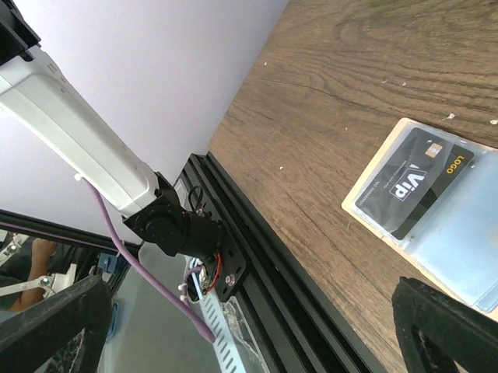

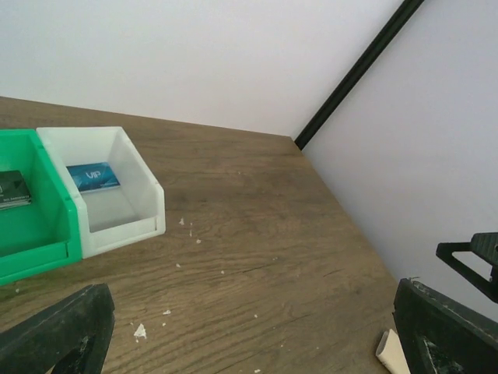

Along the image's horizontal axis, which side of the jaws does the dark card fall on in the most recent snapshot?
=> left
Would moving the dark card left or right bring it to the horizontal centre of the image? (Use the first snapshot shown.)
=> left
